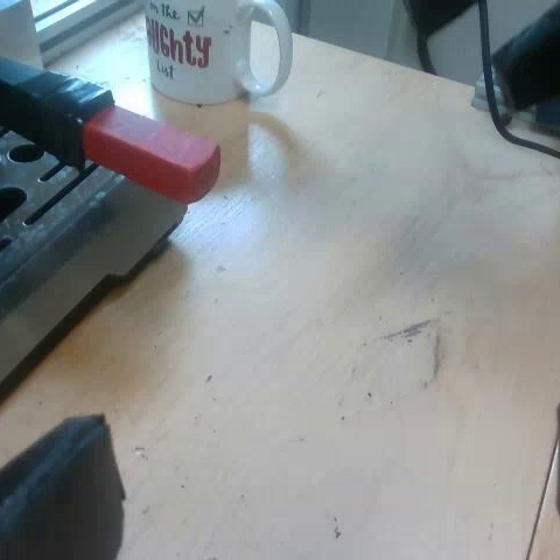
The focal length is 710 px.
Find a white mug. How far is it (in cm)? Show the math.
Position in the image: (198, 37)
Edge pixels: (149, 51), (292, 51)
Size in pixels = 292 − 149 = 143 px
True size ≈ 11.2 cm
Distance from the camera = focal length × true size / size in pixels = 710 × 11.2 / 143 = 55.6 cm
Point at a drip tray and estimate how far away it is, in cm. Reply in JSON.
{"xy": [33, 230], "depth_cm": 35.6}
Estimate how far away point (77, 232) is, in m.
0.36
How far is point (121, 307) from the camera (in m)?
0.40
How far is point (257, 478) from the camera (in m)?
0.34
